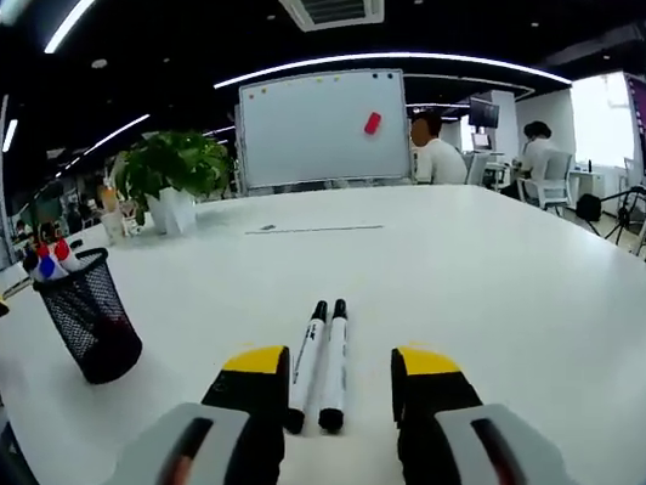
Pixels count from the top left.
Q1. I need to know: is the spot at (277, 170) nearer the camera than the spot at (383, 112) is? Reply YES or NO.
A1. NO

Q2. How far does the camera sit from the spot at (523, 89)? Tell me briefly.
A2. Close to 372.3 centimeters.

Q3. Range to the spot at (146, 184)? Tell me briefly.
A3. Roughly 52.0 centimeters.

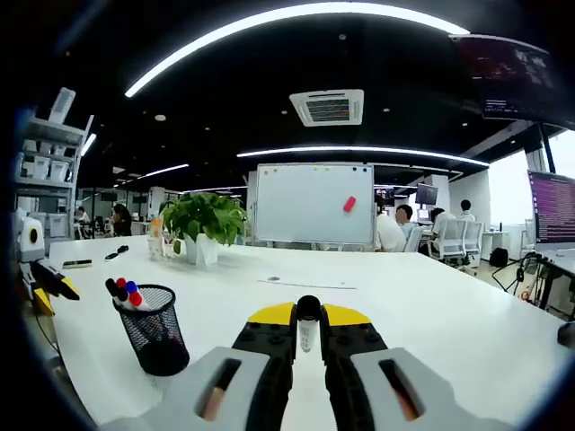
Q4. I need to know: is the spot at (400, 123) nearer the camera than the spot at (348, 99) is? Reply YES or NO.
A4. NO

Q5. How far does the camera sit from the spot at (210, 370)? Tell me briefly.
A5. Close to 4.3 centimeters.

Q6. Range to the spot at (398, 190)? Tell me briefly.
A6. Roughly 498.6 centimeters.

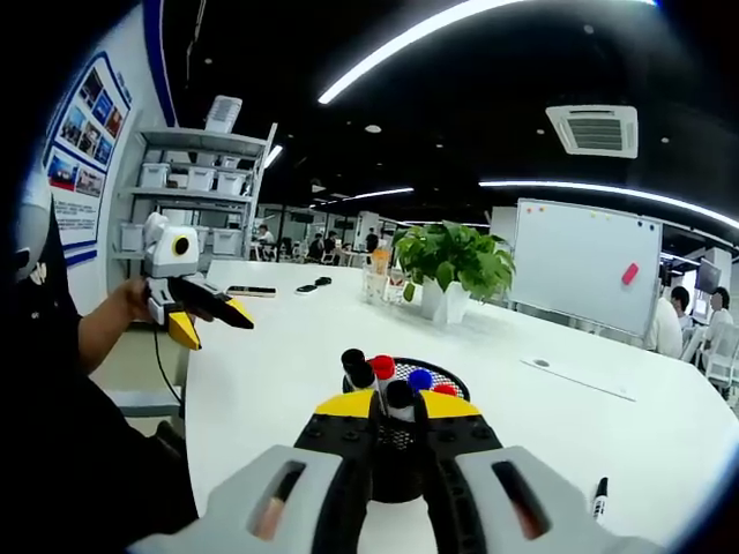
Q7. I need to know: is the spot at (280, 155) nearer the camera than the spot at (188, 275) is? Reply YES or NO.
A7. NO

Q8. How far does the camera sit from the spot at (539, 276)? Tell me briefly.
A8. Close to 115.1 centimeters.

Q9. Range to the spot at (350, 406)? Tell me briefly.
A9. Roughly 8.4 centimeters.

